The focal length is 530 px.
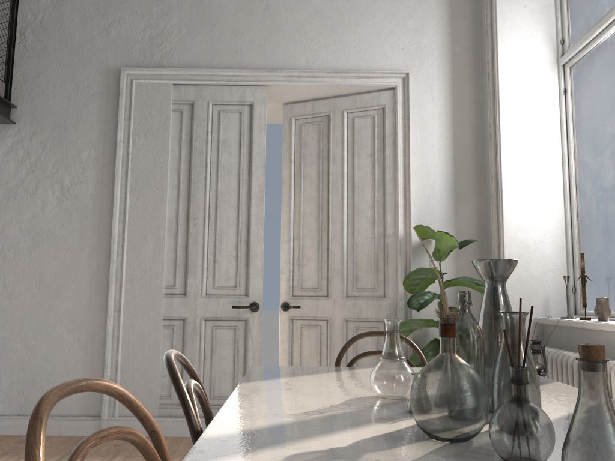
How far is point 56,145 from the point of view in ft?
14.3

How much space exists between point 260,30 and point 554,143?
253cm

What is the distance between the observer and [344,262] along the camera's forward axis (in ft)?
14.6

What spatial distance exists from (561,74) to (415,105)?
3.63 feet

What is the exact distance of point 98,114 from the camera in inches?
172

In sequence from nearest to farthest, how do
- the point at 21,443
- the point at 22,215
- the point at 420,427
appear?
the point at 420,427
the point at 21,443
the point at 22,215

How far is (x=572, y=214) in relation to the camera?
12.8ft

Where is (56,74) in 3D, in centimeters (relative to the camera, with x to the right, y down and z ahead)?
(-208, -133, 442)

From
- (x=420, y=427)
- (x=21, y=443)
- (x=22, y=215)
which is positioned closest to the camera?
(x=420, y=427)

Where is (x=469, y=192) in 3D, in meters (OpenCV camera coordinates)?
(1.32, -0.34, 4.33)

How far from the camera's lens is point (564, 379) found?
3170 mm

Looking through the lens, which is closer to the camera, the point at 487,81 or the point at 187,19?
the point at 487,81

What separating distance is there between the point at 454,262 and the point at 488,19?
1947 millimetres

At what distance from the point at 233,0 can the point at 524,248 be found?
3107mm

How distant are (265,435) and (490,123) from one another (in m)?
3.63

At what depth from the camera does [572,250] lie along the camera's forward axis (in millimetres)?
3882

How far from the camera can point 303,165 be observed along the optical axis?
471 centimetres

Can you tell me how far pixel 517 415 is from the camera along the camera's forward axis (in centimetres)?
89

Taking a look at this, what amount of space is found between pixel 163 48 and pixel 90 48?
60 centimetres

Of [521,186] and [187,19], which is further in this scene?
[187,19]

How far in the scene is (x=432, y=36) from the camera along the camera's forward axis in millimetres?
4489

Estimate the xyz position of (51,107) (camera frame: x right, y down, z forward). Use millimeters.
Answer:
(-2107, -1048, 4381)
